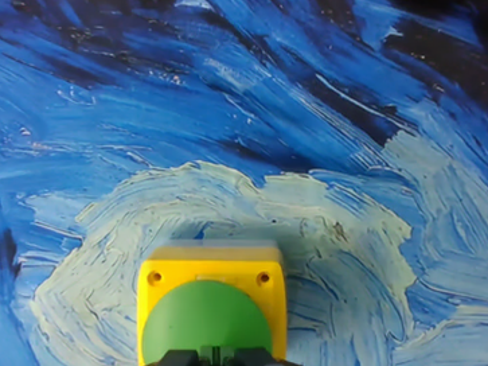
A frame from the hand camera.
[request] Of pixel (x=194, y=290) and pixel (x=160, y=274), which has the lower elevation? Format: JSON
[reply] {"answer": "pixel (x=160, y=274)"}
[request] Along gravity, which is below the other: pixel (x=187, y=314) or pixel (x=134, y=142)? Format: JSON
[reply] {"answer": "pixel (x=134, y=142)"}
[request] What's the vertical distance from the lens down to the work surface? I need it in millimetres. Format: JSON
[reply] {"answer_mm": 346}
